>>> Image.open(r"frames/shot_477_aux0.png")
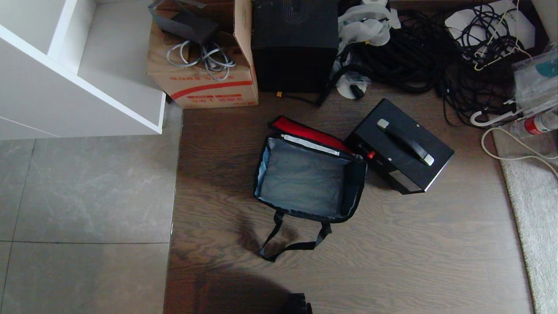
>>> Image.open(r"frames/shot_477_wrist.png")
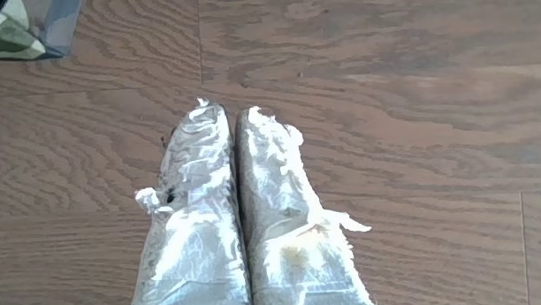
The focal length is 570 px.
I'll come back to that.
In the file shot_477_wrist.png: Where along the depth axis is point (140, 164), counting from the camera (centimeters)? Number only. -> 58.8
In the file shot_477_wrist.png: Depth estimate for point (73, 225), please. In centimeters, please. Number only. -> 57.9
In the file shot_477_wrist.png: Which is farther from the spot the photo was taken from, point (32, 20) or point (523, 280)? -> point (523, 280)
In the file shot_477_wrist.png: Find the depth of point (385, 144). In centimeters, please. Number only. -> 60.7
